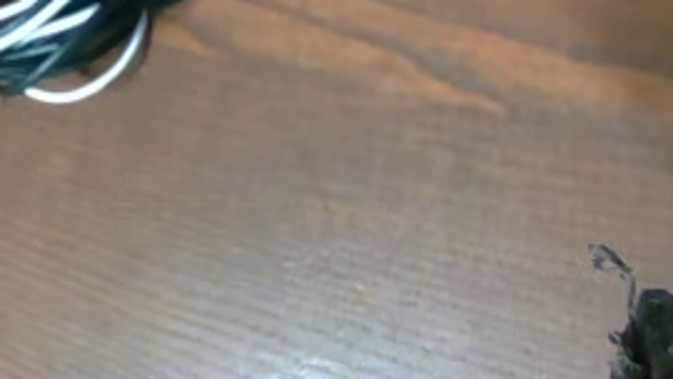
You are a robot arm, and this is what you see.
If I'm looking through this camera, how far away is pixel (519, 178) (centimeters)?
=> Roughly 25.5cm.
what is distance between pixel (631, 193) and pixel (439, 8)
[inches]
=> It's about 3.2in.
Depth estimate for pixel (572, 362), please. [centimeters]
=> 24.6cm, roughly.
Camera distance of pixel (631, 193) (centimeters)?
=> I'd estimate 24.5cm.
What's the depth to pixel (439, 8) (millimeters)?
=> Somewhere near 267mm.
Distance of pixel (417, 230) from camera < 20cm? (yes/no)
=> No.
